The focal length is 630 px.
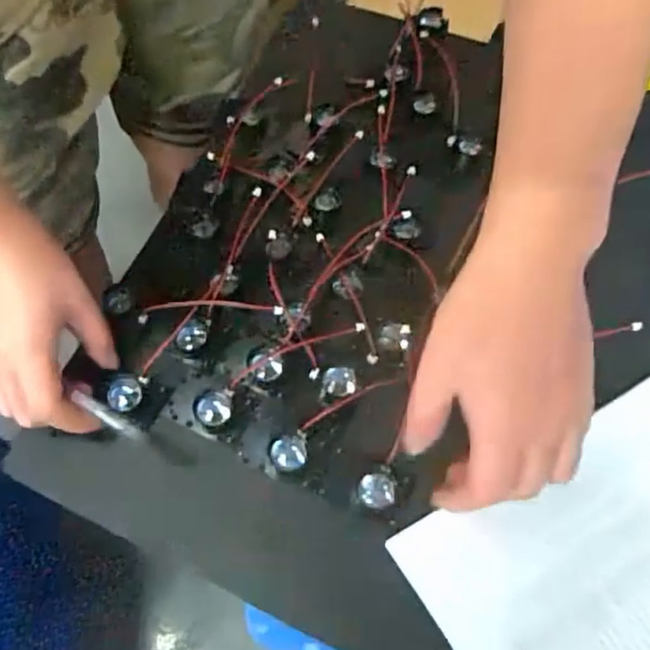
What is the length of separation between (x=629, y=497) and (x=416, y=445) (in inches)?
6.18

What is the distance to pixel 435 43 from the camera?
20.97 inches

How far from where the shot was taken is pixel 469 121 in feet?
1.639

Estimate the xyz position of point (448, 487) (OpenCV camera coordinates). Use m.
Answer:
(0.060, 0.088, 0.343)

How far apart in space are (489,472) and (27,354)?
254 mm

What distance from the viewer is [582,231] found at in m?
0.302

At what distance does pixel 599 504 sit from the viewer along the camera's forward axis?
1.346 ft

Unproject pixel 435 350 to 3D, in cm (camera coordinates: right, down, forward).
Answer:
(5.0, 1.5, 32.7)

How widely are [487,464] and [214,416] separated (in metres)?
0.166

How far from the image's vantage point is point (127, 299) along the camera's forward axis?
0.420 meters

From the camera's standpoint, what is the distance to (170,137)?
0.620 metres

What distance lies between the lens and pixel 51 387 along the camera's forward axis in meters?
0.339

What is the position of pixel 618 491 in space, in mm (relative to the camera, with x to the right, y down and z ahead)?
(172, 105, 416)

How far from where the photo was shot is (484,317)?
31.0 cm

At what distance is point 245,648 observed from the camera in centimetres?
94.5
